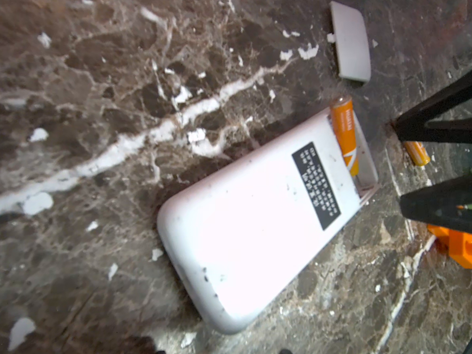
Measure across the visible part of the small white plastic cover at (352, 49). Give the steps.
True size ≈ 4.9 cm
Opposite edges: (347, 6), (356, 80)
Size in pixels = √((356 - 347)² + (80 - 6)²) = 75 px
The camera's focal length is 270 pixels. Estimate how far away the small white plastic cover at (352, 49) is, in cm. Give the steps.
Distance from the camera = focal length · true size / size in pixels = 270 · 4.9 / 75 = 17.6 cm
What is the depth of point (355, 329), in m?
0.159
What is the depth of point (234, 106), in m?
0.129
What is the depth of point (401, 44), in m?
0.233
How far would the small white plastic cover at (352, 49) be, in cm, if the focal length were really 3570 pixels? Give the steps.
Distance from the camera = focal length · true size / size in pixels = 3570 · 4.9 / 75 = 233.2 cm
